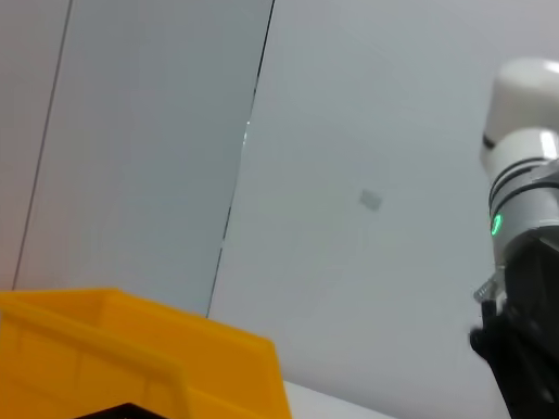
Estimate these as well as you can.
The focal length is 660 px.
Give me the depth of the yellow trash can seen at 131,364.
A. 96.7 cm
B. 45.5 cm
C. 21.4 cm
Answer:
B.
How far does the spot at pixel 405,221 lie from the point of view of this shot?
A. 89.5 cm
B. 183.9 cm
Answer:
A.
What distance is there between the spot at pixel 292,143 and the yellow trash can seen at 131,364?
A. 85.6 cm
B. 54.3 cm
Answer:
B.
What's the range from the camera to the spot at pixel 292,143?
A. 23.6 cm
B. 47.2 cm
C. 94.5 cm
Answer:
C.
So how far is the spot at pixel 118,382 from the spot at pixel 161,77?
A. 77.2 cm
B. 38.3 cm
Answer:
B.
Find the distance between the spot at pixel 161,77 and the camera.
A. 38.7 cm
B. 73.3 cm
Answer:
B.
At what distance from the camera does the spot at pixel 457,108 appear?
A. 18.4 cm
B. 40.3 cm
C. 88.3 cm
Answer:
C.
